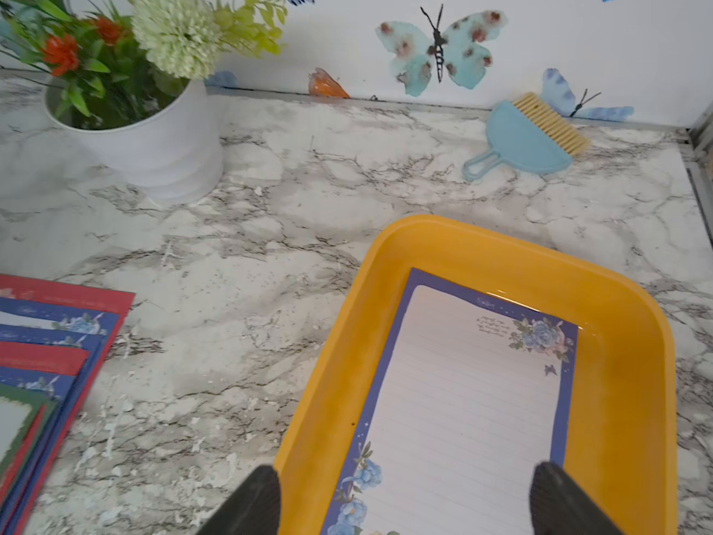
When laying out callouts, which side of the blue comb located at (521, 139), right or left, is farther from the gripper? Format: JSON
Answer:
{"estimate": "right"}
Would someone who claims the blue comb located at (521, 139) lies left of the image centre be mistaken? Format: JSON
Answer:
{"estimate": "yes"}
